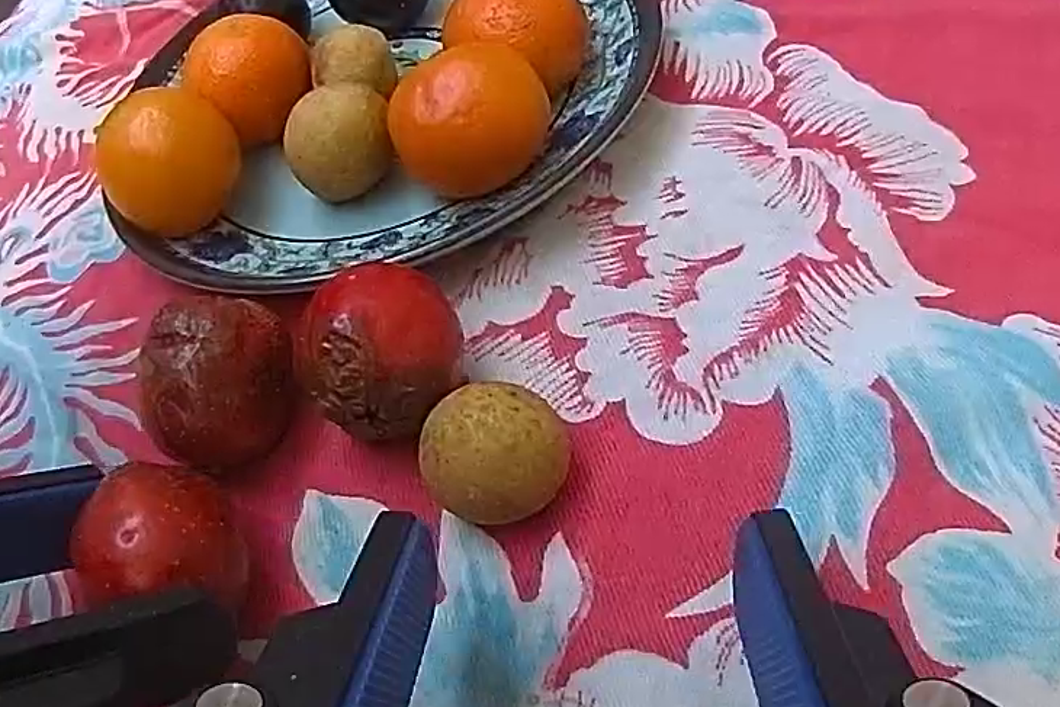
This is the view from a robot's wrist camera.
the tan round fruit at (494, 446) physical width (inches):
1.0
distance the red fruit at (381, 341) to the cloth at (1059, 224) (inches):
5.4
